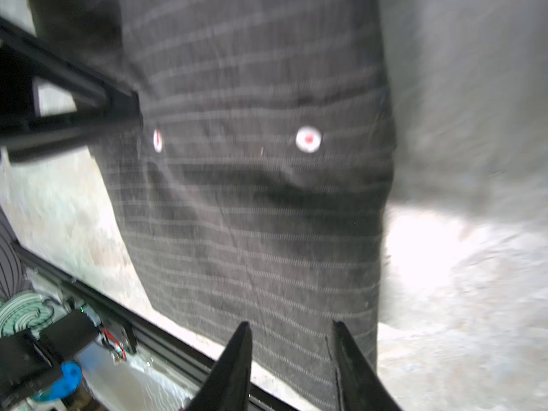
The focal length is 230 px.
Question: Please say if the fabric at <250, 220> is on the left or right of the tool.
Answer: The answer is left.

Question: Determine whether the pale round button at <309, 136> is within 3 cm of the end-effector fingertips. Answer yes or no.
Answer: no

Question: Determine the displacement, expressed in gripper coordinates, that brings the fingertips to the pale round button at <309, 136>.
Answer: It's 1.2 cm right, 6.4 cm up and 5.1 cm forward in the gripper's frame.

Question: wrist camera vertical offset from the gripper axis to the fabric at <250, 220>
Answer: Shift 1.7 cm up to line up.

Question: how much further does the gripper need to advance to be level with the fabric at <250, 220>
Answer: Estimated 5.7 cm.

